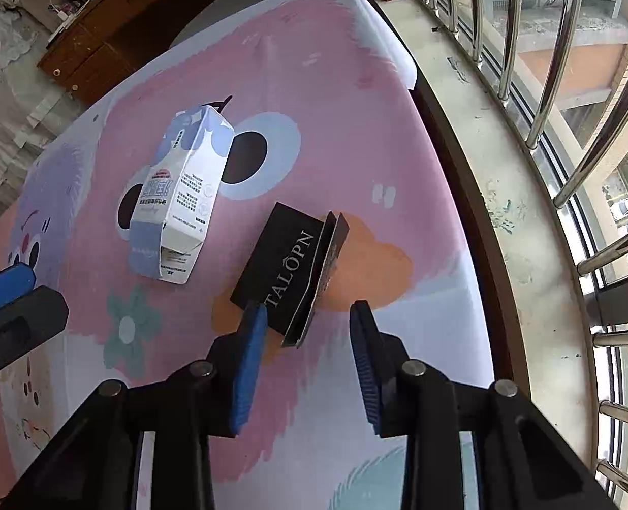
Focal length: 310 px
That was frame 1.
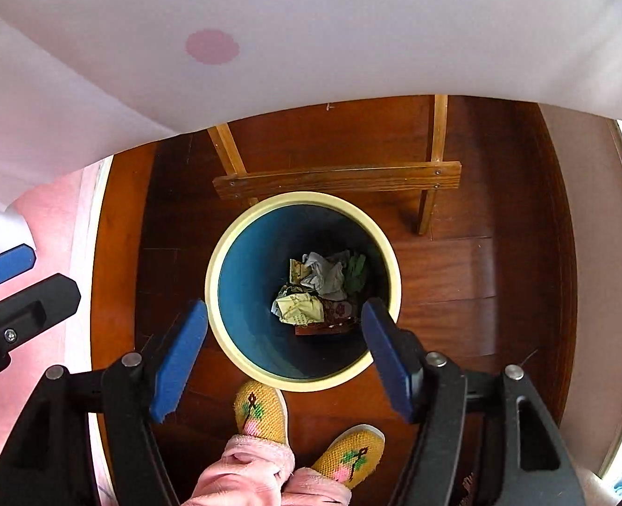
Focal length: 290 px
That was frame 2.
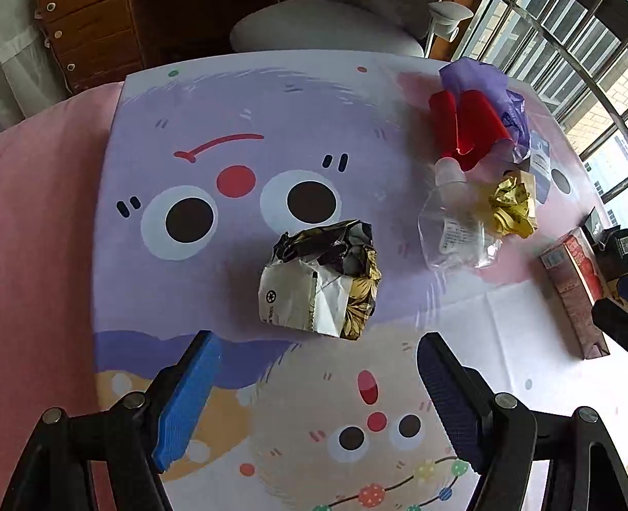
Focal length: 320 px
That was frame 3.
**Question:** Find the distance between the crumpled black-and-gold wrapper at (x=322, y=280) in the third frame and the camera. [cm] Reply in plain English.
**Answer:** I'd estimate 22.0 centimeters.

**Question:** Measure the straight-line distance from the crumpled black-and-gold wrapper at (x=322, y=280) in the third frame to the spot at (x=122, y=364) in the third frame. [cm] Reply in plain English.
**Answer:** Roughly 18.6 centimeters in a straight line.

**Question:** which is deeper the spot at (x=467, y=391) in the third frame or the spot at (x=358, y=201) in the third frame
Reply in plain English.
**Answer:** The farther one is the spot at (x=358, y=201) in the third frame.

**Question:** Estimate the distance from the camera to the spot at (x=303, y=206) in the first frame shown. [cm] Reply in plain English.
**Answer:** It's about 19.7 centimeters away.

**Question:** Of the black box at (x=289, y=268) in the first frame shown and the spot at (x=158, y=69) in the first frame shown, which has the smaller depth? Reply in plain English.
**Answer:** Pretty sure it's the black box at (x=289, y=268) in the first frame shown.

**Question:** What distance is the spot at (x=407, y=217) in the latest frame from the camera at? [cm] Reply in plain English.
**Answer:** Approximately 31.1 centimeters.

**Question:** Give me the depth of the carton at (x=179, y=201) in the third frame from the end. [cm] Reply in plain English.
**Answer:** The carton at (x=179, y=201) in the third frame from the end sits about 19.6 centimeters away.

